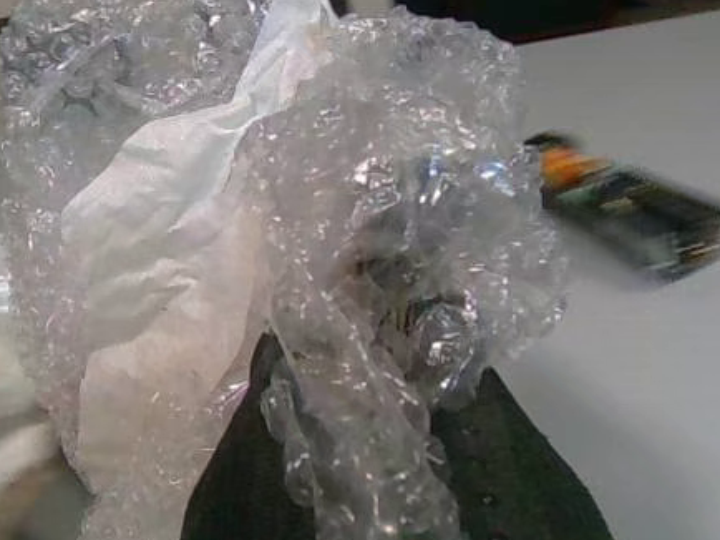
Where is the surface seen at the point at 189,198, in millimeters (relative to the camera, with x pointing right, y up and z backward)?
(-30, 12, -116)

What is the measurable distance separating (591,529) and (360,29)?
3.20 inches

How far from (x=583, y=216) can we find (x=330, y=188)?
0.813ft

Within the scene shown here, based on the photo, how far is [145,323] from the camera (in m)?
0.12

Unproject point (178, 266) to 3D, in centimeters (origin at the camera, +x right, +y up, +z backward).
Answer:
(-3.1, 0.1, -11.5)

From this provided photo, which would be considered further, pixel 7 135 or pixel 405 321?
pixel 7 135

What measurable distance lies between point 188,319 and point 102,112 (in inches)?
2.07

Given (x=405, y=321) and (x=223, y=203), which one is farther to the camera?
(x=223, y=203)

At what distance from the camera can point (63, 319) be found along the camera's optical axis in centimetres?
12.9

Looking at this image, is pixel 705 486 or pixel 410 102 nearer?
pixel 410 102

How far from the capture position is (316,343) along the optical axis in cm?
6.9

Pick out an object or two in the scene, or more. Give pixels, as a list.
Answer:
- bubble-wrap wad [266, 268]

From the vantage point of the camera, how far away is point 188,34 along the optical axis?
0.13 m

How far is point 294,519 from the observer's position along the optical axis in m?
0.06

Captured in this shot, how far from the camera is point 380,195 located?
7.6 cm

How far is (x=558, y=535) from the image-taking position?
61 mm

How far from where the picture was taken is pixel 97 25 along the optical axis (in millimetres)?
138

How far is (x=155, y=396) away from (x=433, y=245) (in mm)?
63
